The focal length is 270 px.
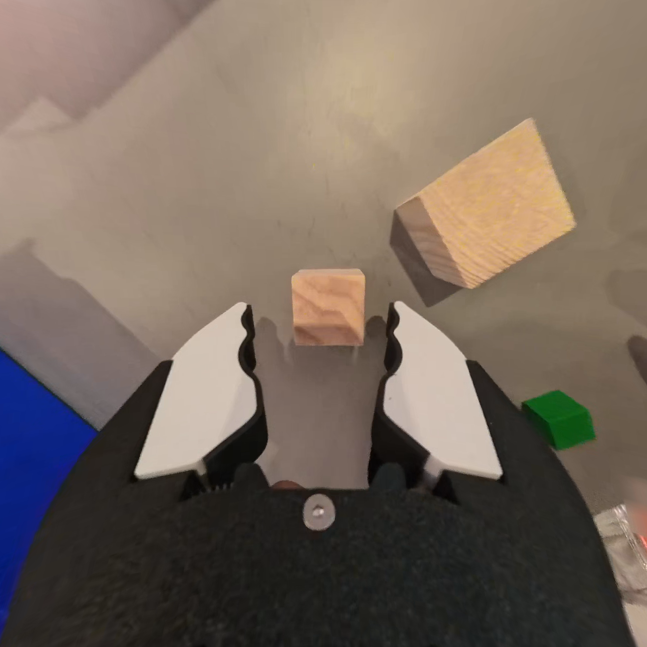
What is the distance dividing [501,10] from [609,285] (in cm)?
16.7

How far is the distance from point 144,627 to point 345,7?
232 mm

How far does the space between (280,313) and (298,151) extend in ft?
0.33

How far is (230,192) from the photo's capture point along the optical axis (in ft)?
0.55

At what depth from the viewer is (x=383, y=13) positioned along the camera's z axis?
0.14 m

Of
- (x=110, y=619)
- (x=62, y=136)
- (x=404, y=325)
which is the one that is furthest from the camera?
(x=62, y=136)

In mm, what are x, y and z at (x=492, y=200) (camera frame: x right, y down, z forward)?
(73, -53, 117)

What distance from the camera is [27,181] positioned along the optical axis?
0.17 m

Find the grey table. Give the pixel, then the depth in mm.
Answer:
(245, 157), 162 mm

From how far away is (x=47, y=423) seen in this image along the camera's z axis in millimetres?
195

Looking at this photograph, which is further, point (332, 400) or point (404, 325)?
point (332, 400)

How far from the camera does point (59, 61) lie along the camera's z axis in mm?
151

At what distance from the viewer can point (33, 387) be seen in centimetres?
20.3

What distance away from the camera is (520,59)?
0.14 meters

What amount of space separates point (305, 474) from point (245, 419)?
0.618ft

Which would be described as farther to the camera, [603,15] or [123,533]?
[603,15]

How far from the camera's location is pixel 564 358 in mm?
189

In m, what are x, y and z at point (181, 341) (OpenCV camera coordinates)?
(-0.103, 0.013, 0.198)
